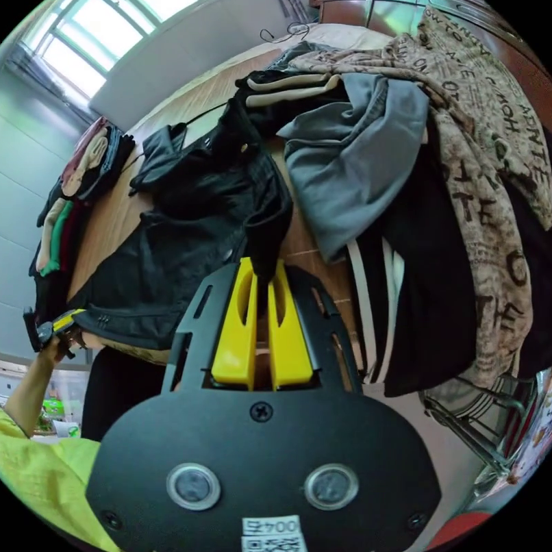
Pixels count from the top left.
If you stretched a string from pixel [181, 285] straight to pixel [418, 287], how long would it be?
A. 68 centimetres
B. 10 centimetres
C. 20 centimetres
D. 37 centimetres
D
In this picture, how far from the camera is pixel [111, 303]?
A. 29 centimetres
B. 42 centimetres
C. 13 centimetres
D. 20 centimetres
B
I want to know how far pixel [181, 285] is from the camera.
A. 19 centimetres
B. 33 centimetres
B
is pixel [418, 287] nearer to camera compared to pixel [317, 246]
A. Yes
B. No
A
Depth difference? pixel [147, 181] vs. pixel [350, 198].
A. 17 centimetres
B. 8 centimetres
A
Based on this photo, what's the distance between pixel [317, 246] and pixel [147, 181]?
A. 177 centimetres
B. 348 centimetres
C. 90 centimetres
D. 46 centimetres
D
What's the camera's distance to pixel [401, 339]?
A. 19 centimetres
B. 9 centimetres
A
